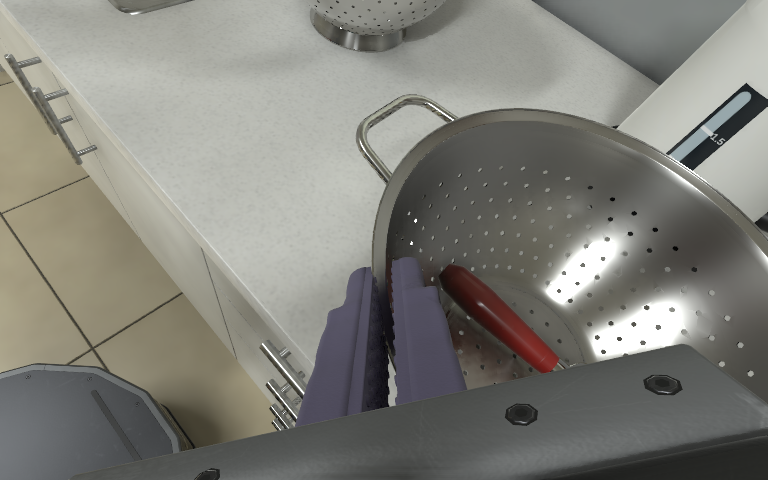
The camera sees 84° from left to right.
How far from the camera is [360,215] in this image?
15.13 inches

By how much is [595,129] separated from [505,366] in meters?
0.162

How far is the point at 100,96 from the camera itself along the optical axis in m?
0.400

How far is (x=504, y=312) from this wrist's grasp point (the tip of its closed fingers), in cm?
10.9

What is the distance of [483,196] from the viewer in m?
0.291

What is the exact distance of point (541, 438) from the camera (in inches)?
2.30

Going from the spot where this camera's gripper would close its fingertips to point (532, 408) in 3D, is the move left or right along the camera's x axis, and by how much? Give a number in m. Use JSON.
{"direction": "right", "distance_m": 0.020}

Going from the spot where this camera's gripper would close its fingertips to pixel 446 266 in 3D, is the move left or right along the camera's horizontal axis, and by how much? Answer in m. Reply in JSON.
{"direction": "right", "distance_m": 0.040}

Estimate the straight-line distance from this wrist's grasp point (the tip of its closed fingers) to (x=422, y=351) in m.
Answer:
0.079

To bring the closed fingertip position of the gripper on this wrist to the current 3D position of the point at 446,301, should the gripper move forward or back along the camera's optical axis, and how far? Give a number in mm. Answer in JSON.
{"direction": "forward", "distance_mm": 109}

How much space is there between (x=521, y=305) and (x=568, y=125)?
0.127 metres

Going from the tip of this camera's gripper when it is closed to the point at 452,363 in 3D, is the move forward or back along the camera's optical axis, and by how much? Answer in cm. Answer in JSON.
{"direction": "back", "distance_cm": 8.6}

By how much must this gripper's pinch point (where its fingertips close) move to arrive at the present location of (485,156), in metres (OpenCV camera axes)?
(0.061, -0.073, 0.083)

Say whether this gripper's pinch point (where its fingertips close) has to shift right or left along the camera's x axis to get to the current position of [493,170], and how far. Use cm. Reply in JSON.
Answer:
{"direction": "right", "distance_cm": 7.0}

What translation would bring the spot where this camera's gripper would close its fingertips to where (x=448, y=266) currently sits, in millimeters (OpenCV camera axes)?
(39, -4, 90)

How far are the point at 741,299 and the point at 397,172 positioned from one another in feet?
0.717

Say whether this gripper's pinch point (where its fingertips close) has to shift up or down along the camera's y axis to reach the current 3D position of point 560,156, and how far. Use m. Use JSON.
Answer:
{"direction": "up", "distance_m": 0.076}

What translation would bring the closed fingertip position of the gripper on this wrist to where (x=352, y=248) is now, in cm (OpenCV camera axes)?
(-2.9, -1.4, 18.0)

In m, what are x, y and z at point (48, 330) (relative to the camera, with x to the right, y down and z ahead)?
(-0.882, 0.238, 1.119)

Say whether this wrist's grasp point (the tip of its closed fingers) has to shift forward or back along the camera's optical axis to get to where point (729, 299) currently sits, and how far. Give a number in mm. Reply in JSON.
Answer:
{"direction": "forward", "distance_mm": 71}
